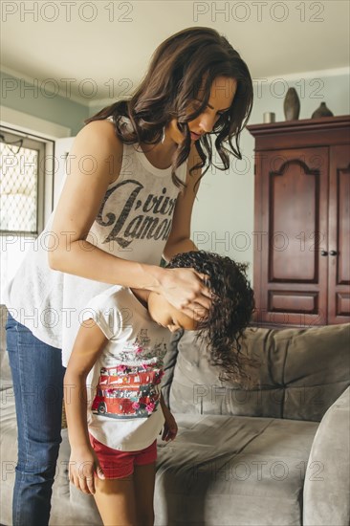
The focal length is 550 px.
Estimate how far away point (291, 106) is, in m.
3.678
